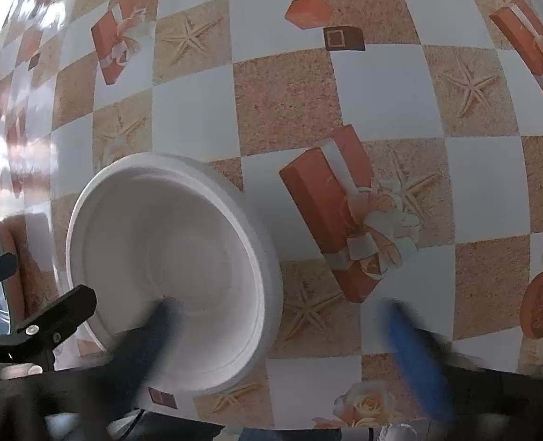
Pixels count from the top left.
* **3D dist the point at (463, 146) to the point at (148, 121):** 22 cm.
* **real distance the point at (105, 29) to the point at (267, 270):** 27 cm.
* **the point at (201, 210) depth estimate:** 18 cm.
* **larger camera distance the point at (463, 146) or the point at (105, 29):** The point at (105, 29).
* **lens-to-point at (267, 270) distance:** 12 cm.
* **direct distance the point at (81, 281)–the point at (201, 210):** 10 cm.
